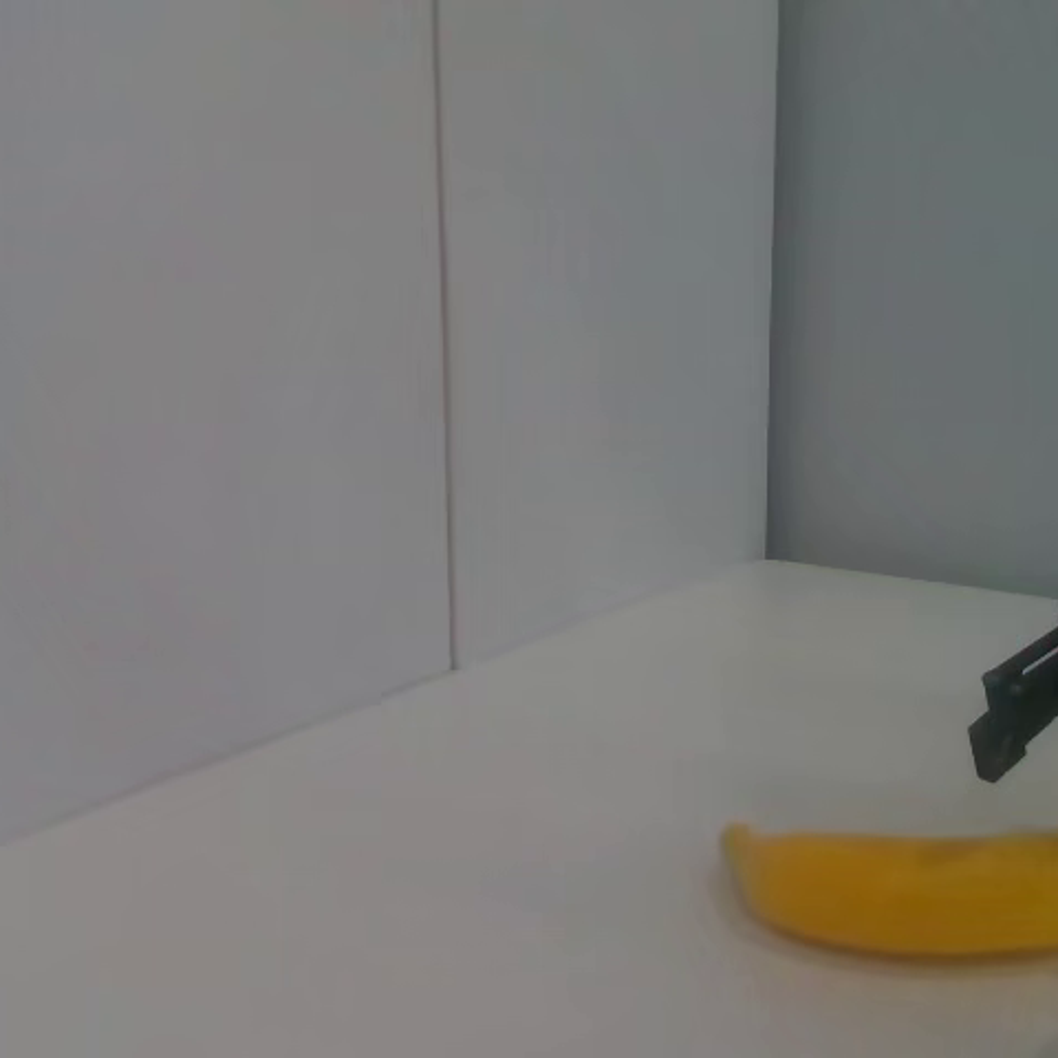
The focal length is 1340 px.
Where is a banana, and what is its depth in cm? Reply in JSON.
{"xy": [951, 893], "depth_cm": 43.5}
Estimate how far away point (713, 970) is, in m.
0.426
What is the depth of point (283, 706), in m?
0.622
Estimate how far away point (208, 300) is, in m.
0.549
